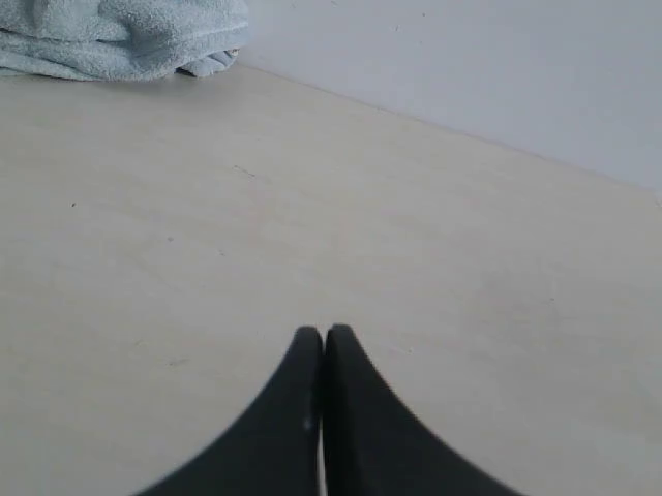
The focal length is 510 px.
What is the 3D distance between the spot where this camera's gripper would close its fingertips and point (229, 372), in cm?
19.5

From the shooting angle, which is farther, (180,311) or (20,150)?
(20,150)

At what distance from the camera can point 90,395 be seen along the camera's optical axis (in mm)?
272

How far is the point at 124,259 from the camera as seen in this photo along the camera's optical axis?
35.3 centimetres

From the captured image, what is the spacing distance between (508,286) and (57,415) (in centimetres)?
34.2

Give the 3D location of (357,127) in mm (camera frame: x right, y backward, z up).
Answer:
(33, -610, 119)

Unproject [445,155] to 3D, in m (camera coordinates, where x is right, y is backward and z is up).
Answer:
(0.138, -0.609, 0.086)

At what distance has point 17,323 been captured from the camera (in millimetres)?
294

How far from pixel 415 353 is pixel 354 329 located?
0.147ft

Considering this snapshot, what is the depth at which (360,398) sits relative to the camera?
3.29 inches

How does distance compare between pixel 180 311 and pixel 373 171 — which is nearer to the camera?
pixel 180 311

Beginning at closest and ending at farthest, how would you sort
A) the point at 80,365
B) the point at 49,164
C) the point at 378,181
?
the point at 80,365, the point at 49,164, the point at 378,181

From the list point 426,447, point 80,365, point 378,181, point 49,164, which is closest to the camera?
point 426,447

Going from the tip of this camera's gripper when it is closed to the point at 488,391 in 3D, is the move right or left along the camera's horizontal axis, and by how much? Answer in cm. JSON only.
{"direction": "right", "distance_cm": 10.6}

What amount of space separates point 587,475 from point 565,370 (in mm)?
82

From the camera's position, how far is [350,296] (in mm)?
379

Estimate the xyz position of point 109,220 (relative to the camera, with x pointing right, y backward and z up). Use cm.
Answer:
(-16.3, -38.0, 0.5)

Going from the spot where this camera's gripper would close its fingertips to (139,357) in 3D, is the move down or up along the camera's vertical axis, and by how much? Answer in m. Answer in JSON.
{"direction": "down", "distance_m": 0.043}

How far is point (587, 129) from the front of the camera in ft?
2.07

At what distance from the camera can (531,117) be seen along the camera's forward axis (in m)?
0.63

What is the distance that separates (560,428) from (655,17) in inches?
17.80

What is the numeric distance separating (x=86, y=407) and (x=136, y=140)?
27.5 cm

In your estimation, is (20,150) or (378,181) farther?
(378,181)

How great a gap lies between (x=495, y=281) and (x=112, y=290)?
0.30 metres

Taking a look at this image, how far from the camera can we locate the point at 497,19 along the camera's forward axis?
1.863 ft

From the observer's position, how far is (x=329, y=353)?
100 millimetres

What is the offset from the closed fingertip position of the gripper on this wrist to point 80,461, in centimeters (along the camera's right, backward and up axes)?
(-11.8, -12.4, -7.9)
